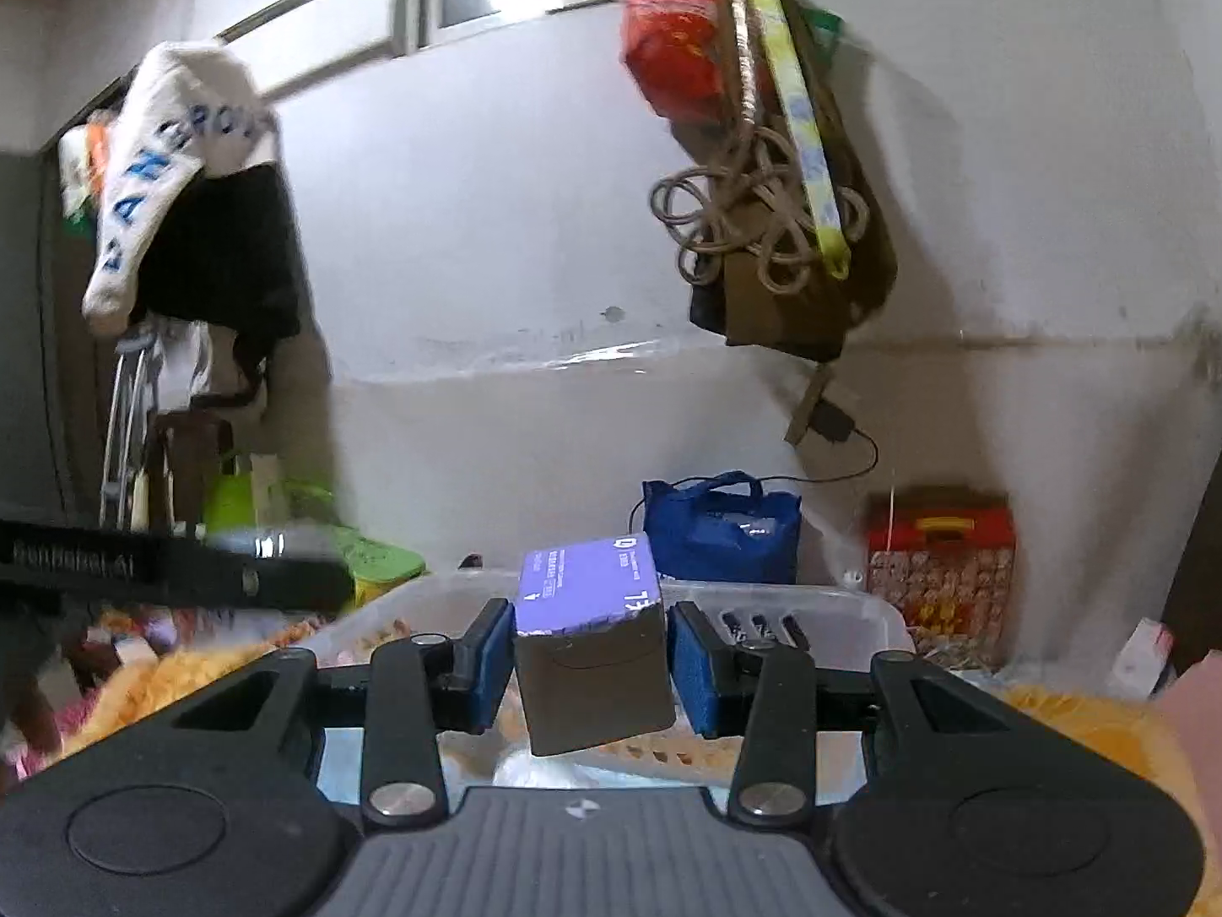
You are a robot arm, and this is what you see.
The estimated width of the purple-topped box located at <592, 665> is 3.2cm.
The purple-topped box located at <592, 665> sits 12.7cm from the camera.
